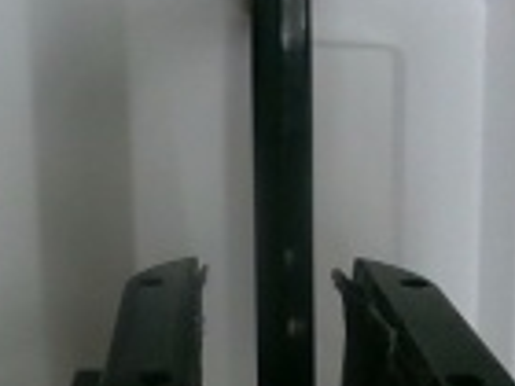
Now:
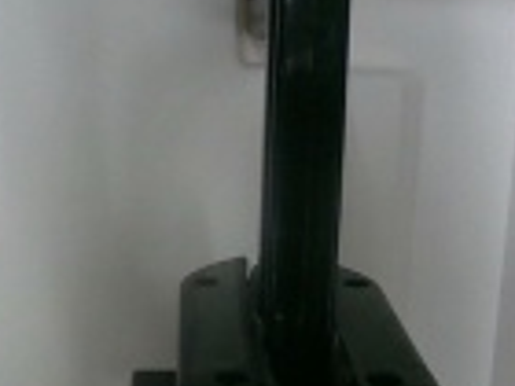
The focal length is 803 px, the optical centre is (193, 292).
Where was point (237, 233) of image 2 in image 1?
out of view
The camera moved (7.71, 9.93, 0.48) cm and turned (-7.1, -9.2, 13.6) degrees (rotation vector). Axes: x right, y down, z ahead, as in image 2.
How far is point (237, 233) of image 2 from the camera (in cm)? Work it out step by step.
Match in image 1: out of view, so can't triangulate
Estimated depth: about 18.9 cm
